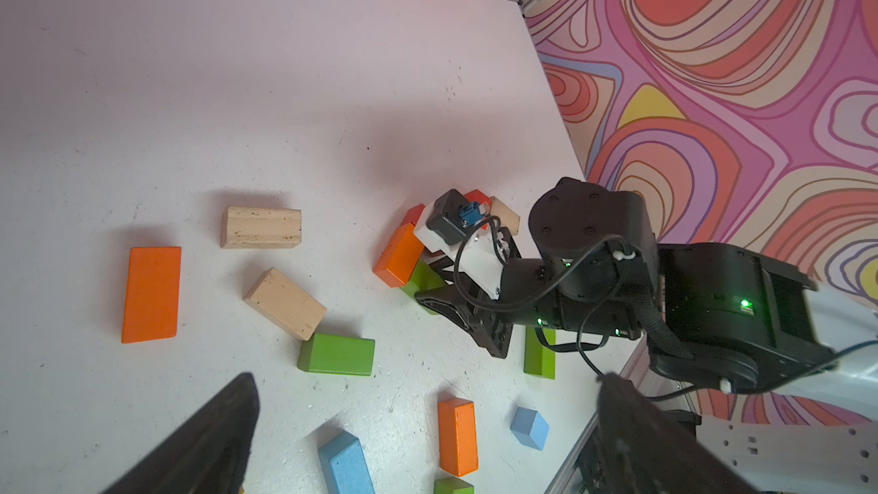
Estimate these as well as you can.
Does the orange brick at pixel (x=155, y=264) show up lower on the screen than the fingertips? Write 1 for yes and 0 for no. 0
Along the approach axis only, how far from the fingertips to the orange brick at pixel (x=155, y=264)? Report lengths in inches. Roughly 5.2 in
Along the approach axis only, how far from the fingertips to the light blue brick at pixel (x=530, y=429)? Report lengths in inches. Roughly 7.3 in
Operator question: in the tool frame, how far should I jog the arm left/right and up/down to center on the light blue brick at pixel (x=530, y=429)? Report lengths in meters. Right: 0.130 m, down: 0.328 m
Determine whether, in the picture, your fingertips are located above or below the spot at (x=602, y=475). Above
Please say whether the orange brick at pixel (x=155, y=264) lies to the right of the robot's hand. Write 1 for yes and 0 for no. 0
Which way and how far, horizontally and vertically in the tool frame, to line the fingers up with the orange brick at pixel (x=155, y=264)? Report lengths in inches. Left: 7.4 in, down: 2.3 in
